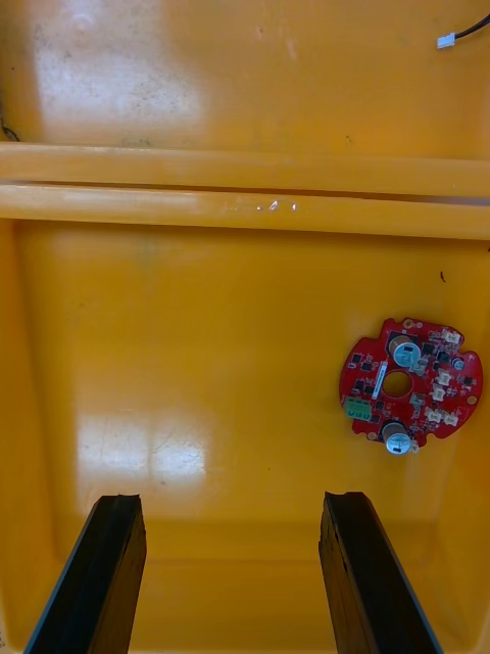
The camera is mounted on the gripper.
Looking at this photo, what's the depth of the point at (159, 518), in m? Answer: 0.307
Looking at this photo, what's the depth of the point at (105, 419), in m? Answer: 0.280
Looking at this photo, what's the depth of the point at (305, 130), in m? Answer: 0.226
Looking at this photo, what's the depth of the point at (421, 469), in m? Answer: 0.300
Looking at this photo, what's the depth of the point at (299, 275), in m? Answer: 0.251
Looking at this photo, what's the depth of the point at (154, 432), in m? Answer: 0.284
